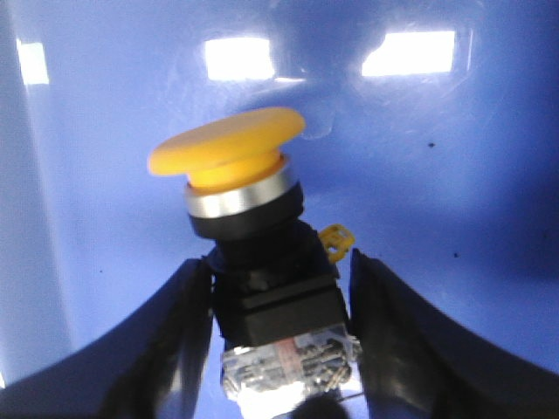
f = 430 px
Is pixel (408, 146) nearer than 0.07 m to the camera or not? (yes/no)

No.

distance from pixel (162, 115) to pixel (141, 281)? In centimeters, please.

7.5 cm.

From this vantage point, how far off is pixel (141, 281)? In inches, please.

7.5 in.

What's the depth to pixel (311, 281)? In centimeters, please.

10.8 cm.

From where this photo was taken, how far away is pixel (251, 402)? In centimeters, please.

10.9 cm.

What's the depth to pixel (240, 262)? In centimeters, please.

10.8 cm.

